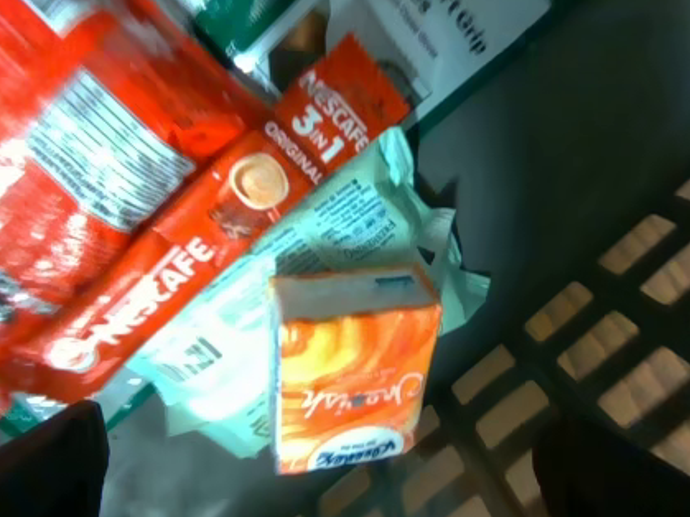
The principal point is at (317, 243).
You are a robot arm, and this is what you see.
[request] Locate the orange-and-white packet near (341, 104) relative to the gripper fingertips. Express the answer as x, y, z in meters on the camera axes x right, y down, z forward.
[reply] (0.008, -0.076, 0.070)
